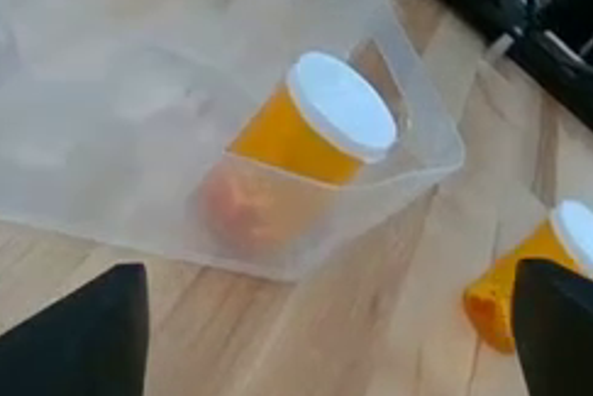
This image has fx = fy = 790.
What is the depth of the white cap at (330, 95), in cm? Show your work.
Real span ≈ 4.4 cm
Opposite edges: (297, 61), (386, 151)
Span in pixels = √((386 - 297)² + (151 - 61)²) = 127 px
Distance from the camera = focal length · real span / span in pixels = 790 · 4.4 / 127 = 27.4 cm
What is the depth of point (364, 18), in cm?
34.1
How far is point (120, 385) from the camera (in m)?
0.09
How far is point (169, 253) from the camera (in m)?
0.28
